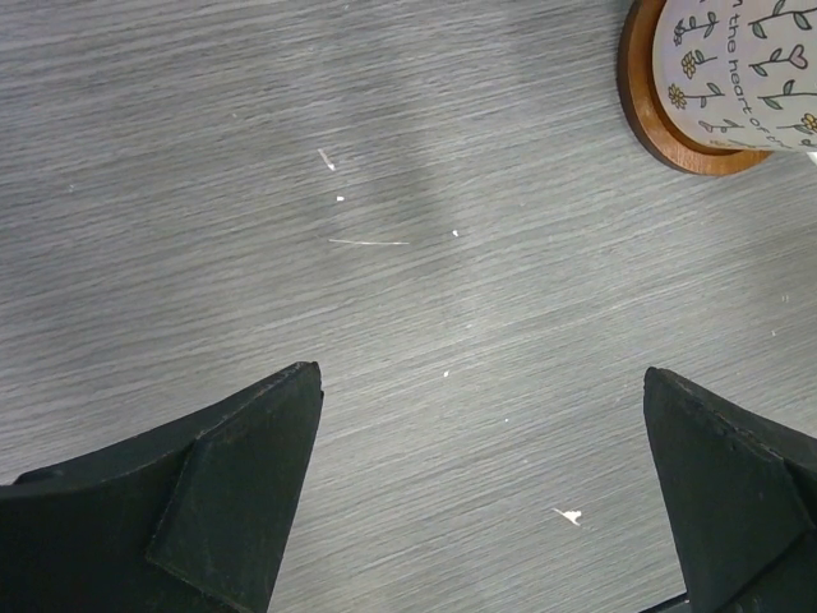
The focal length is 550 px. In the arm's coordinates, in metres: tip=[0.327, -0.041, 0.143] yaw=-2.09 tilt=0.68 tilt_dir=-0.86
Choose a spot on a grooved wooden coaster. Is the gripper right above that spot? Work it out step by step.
Grooved wooden coaster: at (683, 153)
Where the gripper would land: (415, 285)
Gap right in the image ≈ 0.134 m
Gap up in the image ≈ 0.063 m
Image right, in the arm's axes = (cos(yaw), sin(yaw)) = (cos(-2.09), sin(-2.09)) = (-0.496, -0.868)
Image up, in the arm's axes = (-sin(yaw), cos(yaw)) = (0.868, -0.496)
Move = gap right × image right + gap up × image up = 0.134 × (-0.496, -0.868) + 0.063 × (0.868, -0.496) = (-0.012, -0.148) m
Target = tip + move = (0.327, -0.041) + (-0.012, -0.148) = (0.315, -0.189) m
Length of the move = √((-0.012)² + (-0.148)²) = 0.148 m
Lined up (within 0.02 m)? 0.148 ≥ 0.02, so no
